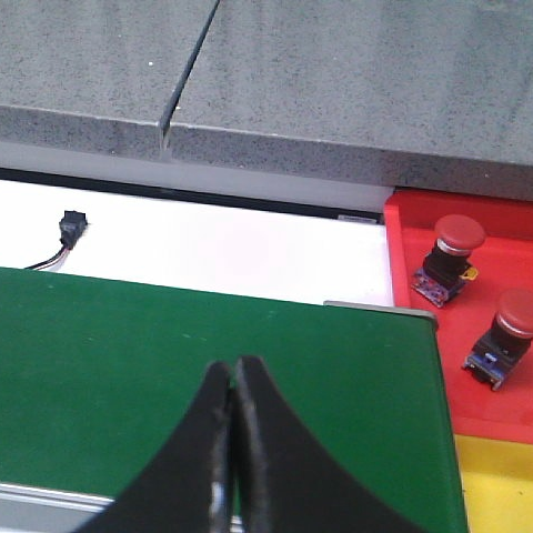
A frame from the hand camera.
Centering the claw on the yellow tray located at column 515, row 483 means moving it 18.6cm to the right and 20.2cm down.
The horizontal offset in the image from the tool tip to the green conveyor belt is 13.1cm to the left.
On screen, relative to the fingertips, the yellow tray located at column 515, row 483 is lower.
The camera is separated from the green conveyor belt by 33.6cm.
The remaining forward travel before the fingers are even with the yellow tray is 19.5cm.
